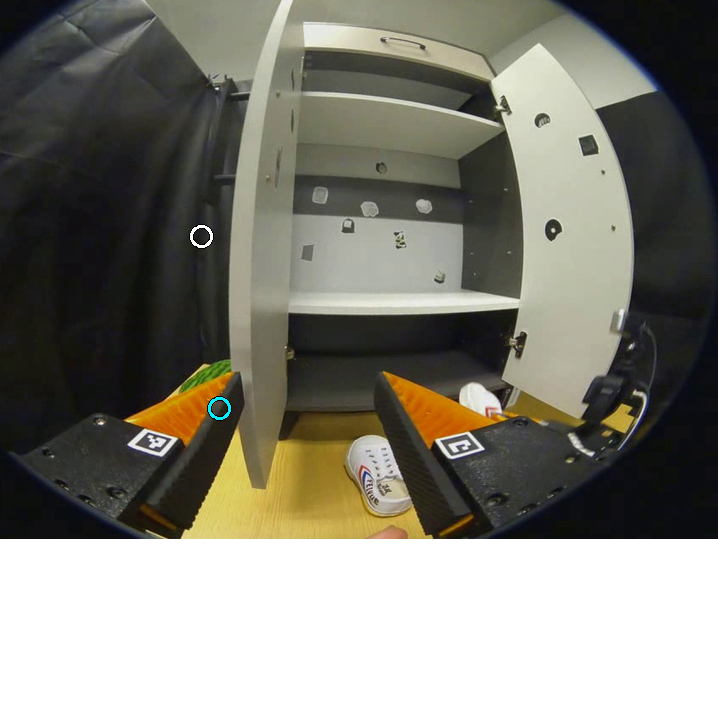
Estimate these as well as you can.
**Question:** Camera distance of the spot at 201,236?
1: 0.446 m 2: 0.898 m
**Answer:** 2

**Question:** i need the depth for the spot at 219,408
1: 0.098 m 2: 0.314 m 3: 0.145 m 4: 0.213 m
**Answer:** 1

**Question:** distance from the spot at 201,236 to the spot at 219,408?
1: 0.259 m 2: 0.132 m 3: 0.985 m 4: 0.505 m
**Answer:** 3

